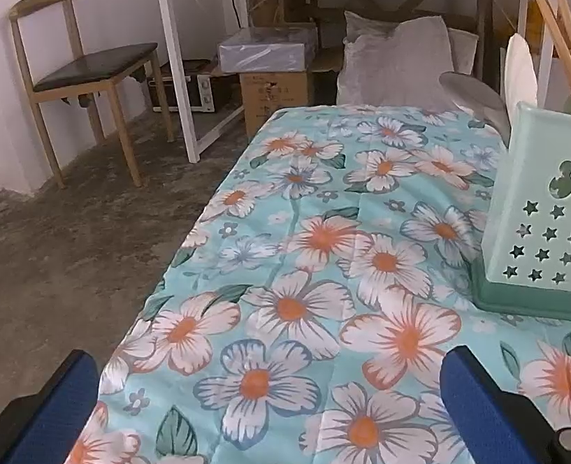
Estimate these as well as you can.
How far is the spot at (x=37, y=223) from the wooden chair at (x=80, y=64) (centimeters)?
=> ~58 centimetres.
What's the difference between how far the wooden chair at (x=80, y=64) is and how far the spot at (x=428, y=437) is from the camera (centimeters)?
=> ~113 centimetres.
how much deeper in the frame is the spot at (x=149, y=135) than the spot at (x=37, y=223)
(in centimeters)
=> ~47 centimetres.
